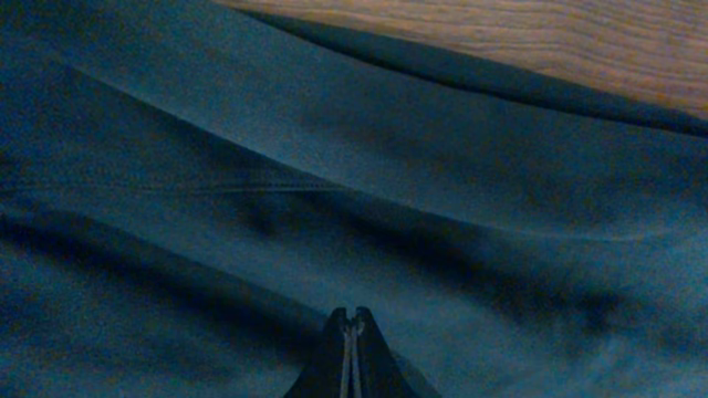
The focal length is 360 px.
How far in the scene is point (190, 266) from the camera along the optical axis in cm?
14.1

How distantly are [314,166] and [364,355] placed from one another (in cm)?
8.9

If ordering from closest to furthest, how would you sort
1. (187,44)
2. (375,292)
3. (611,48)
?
(187,44)
(375,292)
(611,48)

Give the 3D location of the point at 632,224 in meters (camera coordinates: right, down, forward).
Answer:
(0.145, 0.013, 0.186)

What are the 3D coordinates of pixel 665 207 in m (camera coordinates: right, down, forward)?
(0.167, 0.004, 0.191)

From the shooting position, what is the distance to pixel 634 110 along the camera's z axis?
185 millimetres

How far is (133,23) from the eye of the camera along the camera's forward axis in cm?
12.0

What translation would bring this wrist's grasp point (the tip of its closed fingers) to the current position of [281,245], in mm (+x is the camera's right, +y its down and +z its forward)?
(-28, -16, 46)

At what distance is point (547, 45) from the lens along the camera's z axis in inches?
6.51

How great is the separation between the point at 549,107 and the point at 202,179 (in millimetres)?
158

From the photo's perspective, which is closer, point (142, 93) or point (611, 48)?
point (142, 93)

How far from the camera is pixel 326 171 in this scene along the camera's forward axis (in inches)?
5.72

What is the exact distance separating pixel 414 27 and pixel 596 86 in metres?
0.101

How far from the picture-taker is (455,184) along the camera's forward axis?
0.532 feet

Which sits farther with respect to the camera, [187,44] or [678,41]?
[678,41]

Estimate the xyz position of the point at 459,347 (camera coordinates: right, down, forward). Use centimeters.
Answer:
(4.9, 7.0, 16.9)

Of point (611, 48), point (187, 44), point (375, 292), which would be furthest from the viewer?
point (611, 48)

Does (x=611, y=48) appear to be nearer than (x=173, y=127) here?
No

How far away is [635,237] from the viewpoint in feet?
0.626

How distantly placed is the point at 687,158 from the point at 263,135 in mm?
224

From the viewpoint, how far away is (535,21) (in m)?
0.162

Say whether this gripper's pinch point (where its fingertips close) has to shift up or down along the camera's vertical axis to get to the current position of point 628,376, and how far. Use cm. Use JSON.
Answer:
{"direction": "down", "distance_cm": 6.3}

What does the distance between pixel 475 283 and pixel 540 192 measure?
55 millimetres

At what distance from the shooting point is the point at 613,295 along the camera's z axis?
19.5cm

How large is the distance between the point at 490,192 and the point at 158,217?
0.141 meters

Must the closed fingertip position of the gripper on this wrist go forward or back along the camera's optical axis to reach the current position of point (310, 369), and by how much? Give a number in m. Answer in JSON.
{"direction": "back", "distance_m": 0.032}

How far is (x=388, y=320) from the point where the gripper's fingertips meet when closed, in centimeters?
6.8
